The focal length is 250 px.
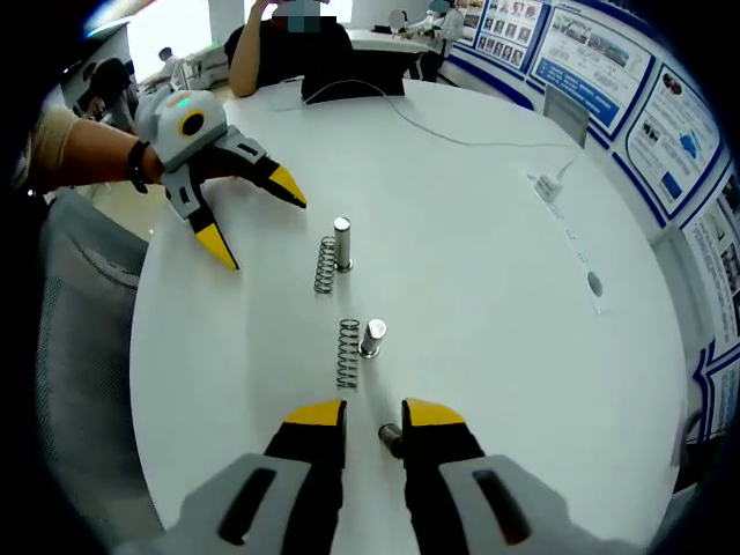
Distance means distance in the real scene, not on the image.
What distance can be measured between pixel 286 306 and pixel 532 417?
0.812ft

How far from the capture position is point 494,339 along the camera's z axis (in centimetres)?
20.1

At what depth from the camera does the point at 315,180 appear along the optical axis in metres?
0.267

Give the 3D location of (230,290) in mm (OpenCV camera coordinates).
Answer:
(-132, 5, 196)

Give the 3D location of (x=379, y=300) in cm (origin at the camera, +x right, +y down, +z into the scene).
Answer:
(0.4, 1.2, 20.8)

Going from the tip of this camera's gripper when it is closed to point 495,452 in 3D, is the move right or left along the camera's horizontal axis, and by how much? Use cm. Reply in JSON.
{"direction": "right", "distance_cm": 9.9}

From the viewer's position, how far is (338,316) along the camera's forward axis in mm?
197

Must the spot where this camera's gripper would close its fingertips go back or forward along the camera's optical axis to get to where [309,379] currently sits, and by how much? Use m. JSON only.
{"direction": "forward", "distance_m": 0.046}

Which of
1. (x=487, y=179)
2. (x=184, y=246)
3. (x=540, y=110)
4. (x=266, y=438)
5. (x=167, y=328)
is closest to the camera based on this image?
(x=266, y=438)

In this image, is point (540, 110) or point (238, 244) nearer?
point (238, 244)

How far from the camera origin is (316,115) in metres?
0.354

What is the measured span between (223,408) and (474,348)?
0.218 metres

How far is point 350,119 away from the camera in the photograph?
0.351 m

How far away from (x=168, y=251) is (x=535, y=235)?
46.0 centimetres

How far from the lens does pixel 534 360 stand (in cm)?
19.5

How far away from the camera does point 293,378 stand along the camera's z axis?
170mm

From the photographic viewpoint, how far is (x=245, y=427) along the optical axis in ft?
0.482

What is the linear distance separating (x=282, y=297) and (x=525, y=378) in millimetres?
234

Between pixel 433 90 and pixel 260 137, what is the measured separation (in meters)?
0.478

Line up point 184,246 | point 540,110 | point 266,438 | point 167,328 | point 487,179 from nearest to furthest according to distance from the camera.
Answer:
point 266,438
point 167,328
point 184,246
point 487,179
point 540,110

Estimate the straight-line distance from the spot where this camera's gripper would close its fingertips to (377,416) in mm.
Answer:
54

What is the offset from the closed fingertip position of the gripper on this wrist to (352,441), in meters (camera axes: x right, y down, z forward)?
(-0.021, 0.053, 0.029)

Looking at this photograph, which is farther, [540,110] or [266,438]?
[540,110]

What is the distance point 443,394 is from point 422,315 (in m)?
0.070

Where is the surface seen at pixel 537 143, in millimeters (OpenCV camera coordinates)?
(406, -354, 433)

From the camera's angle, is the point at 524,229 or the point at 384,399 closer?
the point at 384,399

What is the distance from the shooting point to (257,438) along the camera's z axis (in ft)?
0.474
